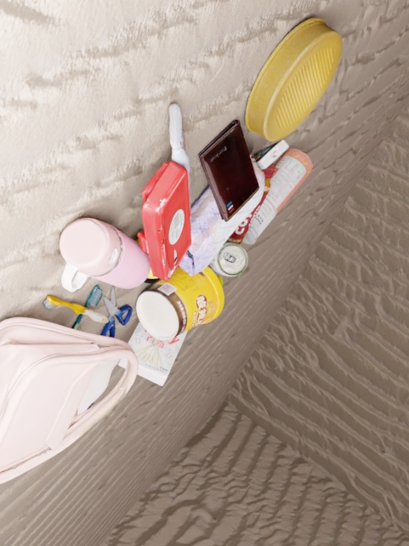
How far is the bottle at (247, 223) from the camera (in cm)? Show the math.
Edges: (271, 167), (235, 243)
True span across the line of sight ≈ 15.4 cm
Apparent span = √((271 − 235)² + (243 − 167)²) = 84 px
Focal length ≈ 780 px
Depth = focal length × true span / apparent span = 780 × 15.4 / 84 = 143.0 cm
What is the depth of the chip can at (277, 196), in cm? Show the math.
Edges: (308, 156), (242, 242)
True span across the line of sight ≈ 21.7 cm
Apparent span = √((308 − 242)² + (242 − 156)²) = 108 px
Depth = focal length × true span / apparent span = 780 × 21.7 / 108 = 156.7 cm
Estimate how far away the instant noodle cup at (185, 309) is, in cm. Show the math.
Edges: (138, 320), (222, 282)
True span across the line of sight ≈ 15.9 cm
Apparent span = √((222 − 138)² + (320 − 282)²) = 92 px
Depth = focal length × true span / apparent span = 780 × 15.9 / 92 = 134.8 cm
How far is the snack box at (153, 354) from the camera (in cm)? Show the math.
Edges: (185, 331), (161, 386)
True span across the line of sight ≈ 10.3 cm
Apparent span = √((185 − 161)² + (386 − 331)²) = 60 px
Depth = focal length × true span / apparent span = 780 × 10.3 / 60 = 133.9 cm
